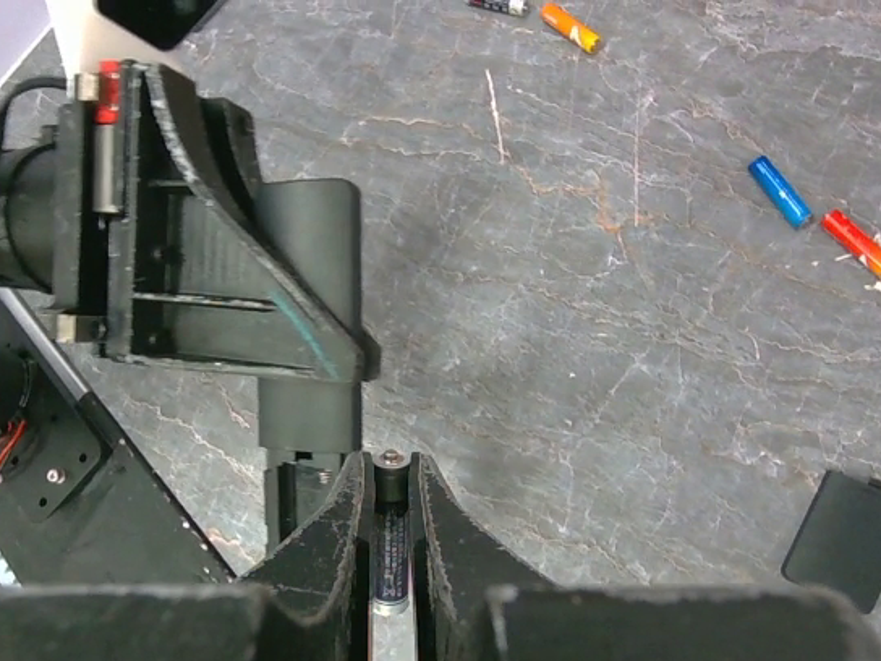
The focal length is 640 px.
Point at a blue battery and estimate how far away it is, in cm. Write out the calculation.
Location: (768, 177)
Edge pixels: (756, 161), (805, 223)
Span in the image = sqrt((805 - 756)^2 + (223 - 161)^2) = 79 px
Actual span ≈ 4.2 cm
Distance = focal length * actual span / span in the image = 640 * 4.2 / 79 = 34.0 cm
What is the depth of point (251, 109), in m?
0.447
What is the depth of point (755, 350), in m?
0.323
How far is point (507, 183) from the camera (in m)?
0.380
